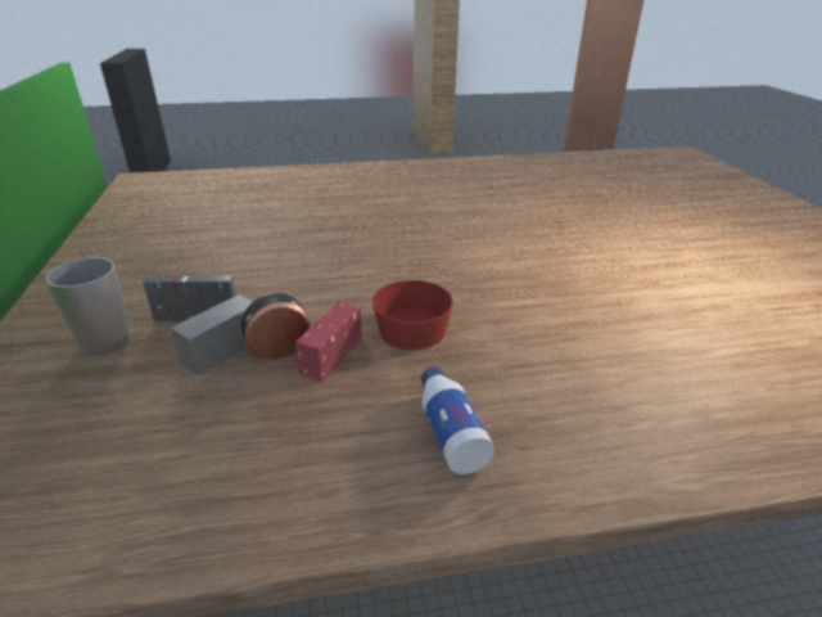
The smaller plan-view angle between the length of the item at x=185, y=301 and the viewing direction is 88 degrees.
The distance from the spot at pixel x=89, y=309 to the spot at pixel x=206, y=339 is 151mm.
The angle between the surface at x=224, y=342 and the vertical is 0 degrees.
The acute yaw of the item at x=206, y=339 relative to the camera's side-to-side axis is 52 degrees.
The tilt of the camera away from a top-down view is 57 degrees.
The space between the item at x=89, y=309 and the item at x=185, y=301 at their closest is 32mm.
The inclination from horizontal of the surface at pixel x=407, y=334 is 80 degrees.
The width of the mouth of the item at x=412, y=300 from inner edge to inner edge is 109mm.
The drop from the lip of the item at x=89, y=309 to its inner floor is 108mm.
